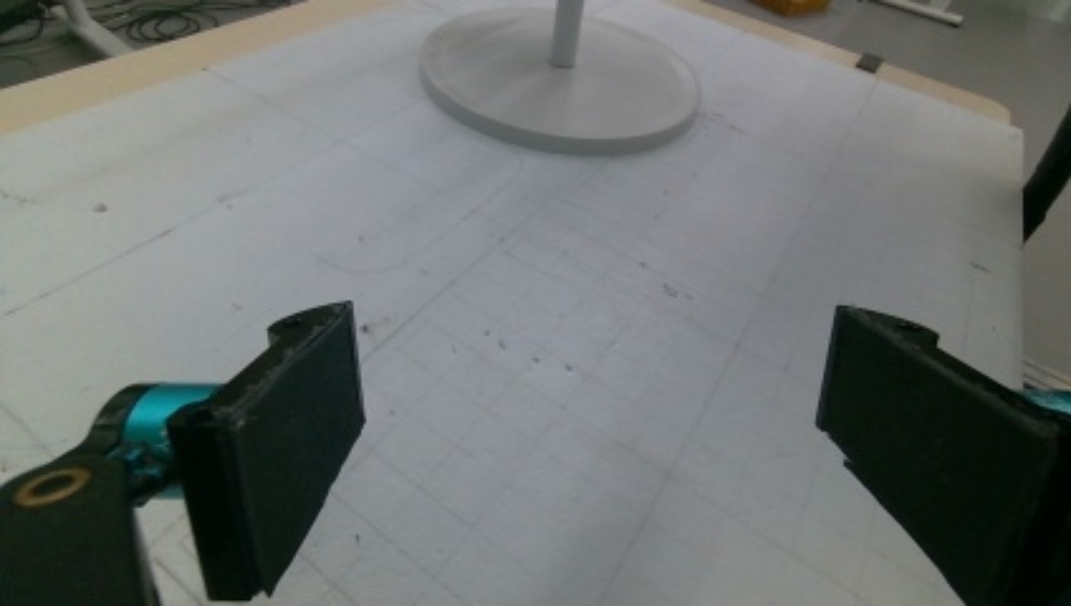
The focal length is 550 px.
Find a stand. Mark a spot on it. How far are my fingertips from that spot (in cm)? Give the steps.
Where the fingertips would meet: pixel (585, 333), depth ≈ 11.2 cm
Stand: pixel (556, 77), depth ≈ 38.9 cm
Forward = object depth - fingertip depth = 38.9 - 11.2 = 27.7 cm
Right of the fingertips ≈ 0.7 cm
Down from the fingertips ≈ -16.6 cm
Distance = √(forward² + right² + down²) = √(27.7² + 0.7² + (-16.6)²) = 32.3 cm
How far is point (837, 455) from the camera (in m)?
0.22
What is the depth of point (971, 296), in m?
0.30
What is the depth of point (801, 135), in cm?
40.1
